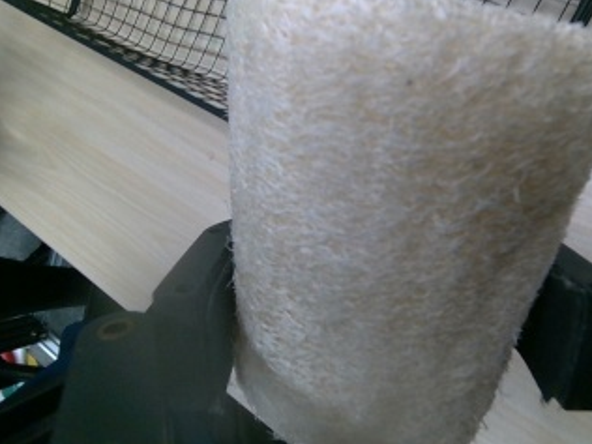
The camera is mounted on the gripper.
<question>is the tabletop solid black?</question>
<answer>No, it's a pale wood-look surface.</answer>
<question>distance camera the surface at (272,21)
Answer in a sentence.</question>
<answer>From the viewpoint of this photo, the surface at (272,21) is 4.2 centimeters away.</answer>
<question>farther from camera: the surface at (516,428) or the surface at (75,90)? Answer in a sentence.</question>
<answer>Comparing the surface at (516,428) with the surface at (75,90), the object at greater depth is the surface at (75,90).</answer>
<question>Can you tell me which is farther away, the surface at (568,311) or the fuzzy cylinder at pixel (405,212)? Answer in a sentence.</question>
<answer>Depth comparison of the surface at (568,311) and the fuzzy cylinder at pixel (405,212): the farther is the surface at (568,311).</answer>
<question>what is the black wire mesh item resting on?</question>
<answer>the light wood-look tabletop</answer>
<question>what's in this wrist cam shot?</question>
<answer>A fuzzy off-white roll-shaped object is close to the camera between dark gripper fingers, with a pale wood-look surface and a black wire mesh basket behind it.</answer>
